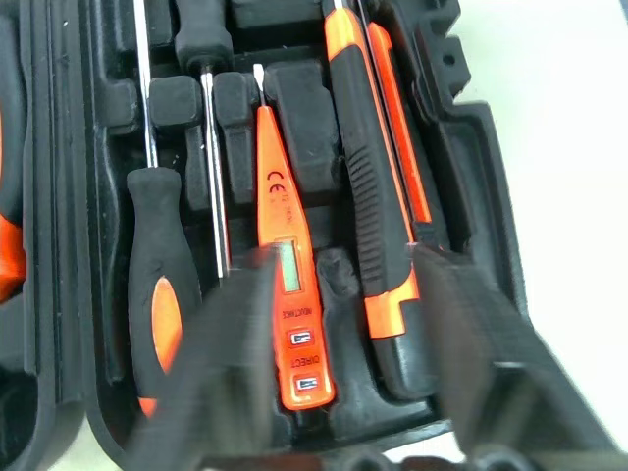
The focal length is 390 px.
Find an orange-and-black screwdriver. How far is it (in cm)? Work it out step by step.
Position in the image: (383, 218)
Edges: (354, 203), (405, 195)
Size in pixels = sqrt((405 - 354)^2 + (203 - 195)^2) = 52 px
Physical size ≈ 1.6 cm
Distance from the camera = focal length * physical size / size in pixels = 390 * 1.6 / 52 = 12.0 cm
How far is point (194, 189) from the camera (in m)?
0.13
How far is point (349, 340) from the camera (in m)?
0.12
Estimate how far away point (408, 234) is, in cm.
12.2
